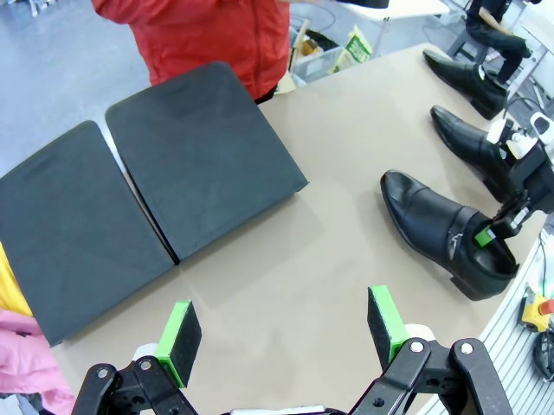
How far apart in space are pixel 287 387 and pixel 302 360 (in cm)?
4.5

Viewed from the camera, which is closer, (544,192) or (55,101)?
(544,192)

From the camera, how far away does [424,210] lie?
45.5 centimetres

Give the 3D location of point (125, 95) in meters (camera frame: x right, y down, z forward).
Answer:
(-0.986, -0.752, 1.759)

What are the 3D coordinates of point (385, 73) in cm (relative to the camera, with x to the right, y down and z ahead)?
(26.3, -34.4, 69.4)

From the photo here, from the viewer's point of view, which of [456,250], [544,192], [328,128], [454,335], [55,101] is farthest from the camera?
[55,101]

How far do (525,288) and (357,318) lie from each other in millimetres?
577

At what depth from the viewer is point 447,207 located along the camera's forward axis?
44.0 centimetres

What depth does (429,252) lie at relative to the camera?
1.481 ft

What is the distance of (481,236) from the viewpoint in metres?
0.39

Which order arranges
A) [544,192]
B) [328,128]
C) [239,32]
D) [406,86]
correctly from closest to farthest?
[544,192]
[239,32]
[328,128]
[406,86]

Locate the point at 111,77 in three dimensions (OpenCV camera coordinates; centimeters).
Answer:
(-115.8, -93.5, 182.2)

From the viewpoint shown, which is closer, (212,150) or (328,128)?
(212,150)

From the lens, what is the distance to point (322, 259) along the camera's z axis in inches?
18.55

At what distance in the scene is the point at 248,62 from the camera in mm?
542

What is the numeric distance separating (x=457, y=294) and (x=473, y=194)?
224mm

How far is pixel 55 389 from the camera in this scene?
567 mm

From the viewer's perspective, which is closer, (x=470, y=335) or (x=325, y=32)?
(x=470, y=335)

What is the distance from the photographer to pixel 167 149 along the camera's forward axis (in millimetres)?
410

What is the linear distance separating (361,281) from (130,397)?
0.42 m

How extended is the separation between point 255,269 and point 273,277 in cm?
2.9

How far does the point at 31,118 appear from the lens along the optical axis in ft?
5.31

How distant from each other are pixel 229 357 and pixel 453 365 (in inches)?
14.37
